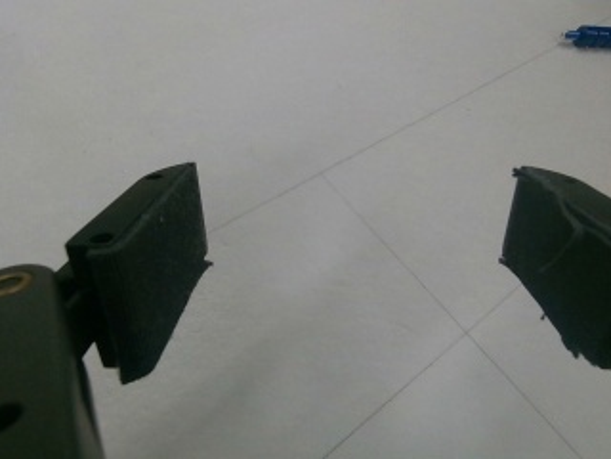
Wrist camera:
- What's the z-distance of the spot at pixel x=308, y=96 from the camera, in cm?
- 21.6 centimeters.
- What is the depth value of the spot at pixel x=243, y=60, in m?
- 0.229 meters.
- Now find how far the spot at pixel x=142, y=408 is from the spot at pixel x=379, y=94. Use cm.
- 18.0 centimeters.
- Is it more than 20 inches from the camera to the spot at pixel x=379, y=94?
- No.
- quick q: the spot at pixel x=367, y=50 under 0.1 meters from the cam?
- No.
